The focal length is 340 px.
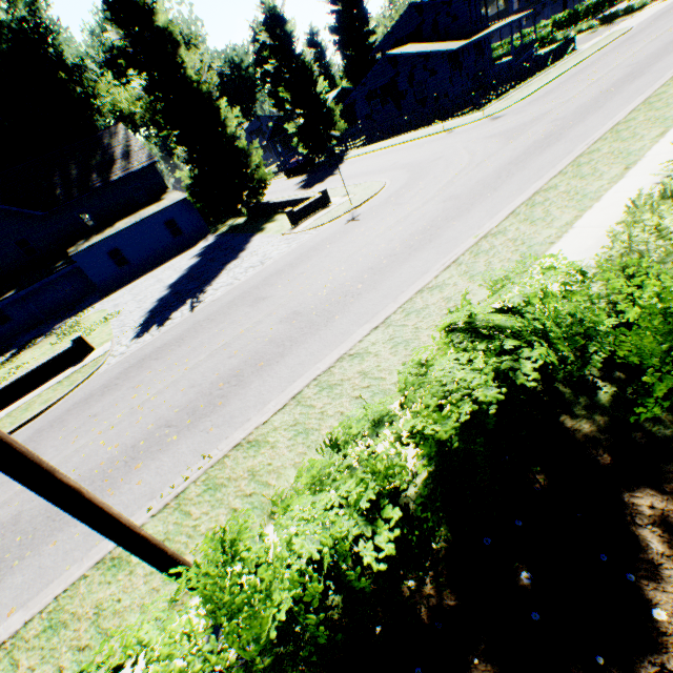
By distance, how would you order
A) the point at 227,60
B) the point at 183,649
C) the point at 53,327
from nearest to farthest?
the point at 183,649 → the point at 53,327 → the point at 227,60

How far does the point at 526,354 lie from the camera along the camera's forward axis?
3350 mm

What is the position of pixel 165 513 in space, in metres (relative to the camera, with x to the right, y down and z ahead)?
(-2.91, 3.02, 5.73)

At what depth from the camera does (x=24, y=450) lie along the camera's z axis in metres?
2.68

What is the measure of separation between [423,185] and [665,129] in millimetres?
8127

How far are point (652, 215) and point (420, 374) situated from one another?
17.2ft

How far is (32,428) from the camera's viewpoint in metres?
11.2

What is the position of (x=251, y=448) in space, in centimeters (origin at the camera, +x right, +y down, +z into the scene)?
(-155, 205, 616)

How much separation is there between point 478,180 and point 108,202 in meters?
31.4

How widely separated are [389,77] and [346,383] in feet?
130

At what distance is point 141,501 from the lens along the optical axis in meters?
6.38

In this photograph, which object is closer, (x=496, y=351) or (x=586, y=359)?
(x=496, y=351)

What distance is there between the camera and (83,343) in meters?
14.9

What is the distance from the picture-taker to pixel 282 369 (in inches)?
317

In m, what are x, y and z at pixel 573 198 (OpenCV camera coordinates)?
(6.25, -3.65, 8.88)

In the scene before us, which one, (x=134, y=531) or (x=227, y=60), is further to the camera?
(x=227, y=60)

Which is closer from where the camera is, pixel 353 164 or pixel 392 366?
pixel 392 366

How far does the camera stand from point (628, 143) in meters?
10.2

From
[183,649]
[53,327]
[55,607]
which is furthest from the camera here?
[53,327]

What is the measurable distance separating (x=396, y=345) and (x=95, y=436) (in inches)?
329

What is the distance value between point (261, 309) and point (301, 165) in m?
32.8

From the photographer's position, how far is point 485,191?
12031mm

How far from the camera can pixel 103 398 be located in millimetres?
10781
